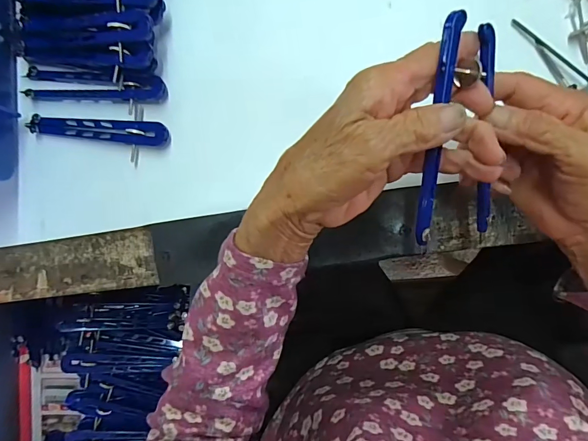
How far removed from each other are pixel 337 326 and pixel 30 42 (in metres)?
0.370

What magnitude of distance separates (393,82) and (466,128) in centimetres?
5.6

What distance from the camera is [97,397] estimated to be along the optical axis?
42.4 centimetres

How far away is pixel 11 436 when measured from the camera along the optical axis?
0.517 metres

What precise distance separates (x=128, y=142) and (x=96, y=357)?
25.4 cm

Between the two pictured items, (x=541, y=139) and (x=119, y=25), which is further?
(x=119, y=25)

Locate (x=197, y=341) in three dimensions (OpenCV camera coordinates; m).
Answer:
(-0.057, 0.072, 0.227)

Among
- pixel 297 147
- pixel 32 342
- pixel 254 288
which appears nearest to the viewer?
pixel 297 147

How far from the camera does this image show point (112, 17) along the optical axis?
28.9 cm

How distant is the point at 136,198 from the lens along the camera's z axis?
333 mm

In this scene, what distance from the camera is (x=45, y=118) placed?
1.064 feet

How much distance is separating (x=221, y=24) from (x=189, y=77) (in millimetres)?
55

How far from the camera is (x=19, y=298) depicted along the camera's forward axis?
1.100 ft

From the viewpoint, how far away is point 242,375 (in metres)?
0.236

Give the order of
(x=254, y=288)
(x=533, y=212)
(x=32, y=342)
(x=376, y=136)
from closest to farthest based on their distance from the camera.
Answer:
(x=376, y=136) → (x=254, y=288) → (x=533, y=212) → (x=32, y=342)

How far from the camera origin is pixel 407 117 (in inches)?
6.89

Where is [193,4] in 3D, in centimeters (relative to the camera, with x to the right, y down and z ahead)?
(-8.5, -18.3, 32.4)

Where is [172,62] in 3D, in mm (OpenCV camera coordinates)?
(-101, -131, 319)

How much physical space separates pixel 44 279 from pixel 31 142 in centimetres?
11.8

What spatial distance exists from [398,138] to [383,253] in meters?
0.136

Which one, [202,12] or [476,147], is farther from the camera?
[202,12]

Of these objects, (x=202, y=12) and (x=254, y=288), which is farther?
(x=202, y=12)

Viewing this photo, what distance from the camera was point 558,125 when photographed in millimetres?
198
